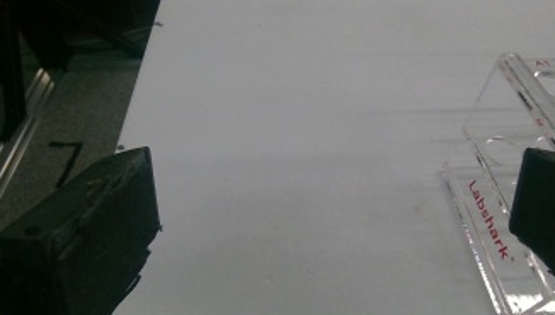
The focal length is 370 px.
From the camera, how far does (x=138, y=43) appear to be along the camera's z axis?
4.425ft

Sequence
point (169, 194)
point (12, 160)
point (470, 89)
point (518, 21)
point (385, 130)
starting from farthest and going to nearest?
point (12, 160)
point (518, 21)
point (470, 89)
point (385, 130)
point (169, 194)

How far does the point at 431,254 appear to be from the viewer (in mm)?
163

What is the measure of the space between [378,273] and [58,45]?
1.435 metres

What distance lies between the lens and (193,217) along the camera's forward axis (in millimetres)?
177

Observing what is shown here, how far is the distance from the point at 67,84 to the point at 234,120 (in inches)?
50.58

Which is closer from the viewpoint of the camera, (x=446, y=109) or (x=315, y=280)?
(x=315, y=280)

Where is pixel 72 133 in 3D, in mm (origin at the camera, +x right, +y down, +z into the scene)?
(-616, -72, 1136)

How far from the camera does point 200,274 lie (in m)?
0.158

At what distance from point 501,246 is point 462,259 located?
0.063 ft

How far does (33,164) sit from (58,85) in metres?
0.340

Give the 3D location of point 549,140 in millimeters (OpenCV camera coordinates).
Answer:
(88, -6, 114)

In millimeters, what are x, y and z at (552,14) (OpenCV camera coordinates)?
(227, -118, 292)

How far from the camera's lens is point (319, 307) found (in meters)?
0.149

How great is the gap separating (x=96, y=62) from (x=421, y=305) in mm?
1460

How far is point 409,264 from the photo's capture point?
0.524ft

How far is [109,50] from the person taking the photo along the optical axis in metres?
1.405

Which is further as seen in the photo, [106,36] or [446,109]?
[106,36]

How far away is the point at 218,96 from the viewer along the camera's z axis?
0.232 m

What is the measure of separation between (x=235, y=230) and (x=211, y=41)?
0.508 feet

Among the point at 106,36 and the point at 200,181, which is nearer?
the point at 200,181

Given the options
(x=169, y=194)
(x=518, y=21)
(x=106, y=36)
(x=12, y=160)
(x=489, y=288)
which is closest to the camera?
(x=489, y=288)

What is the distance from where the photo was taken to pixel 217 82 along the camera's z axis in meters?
0.240
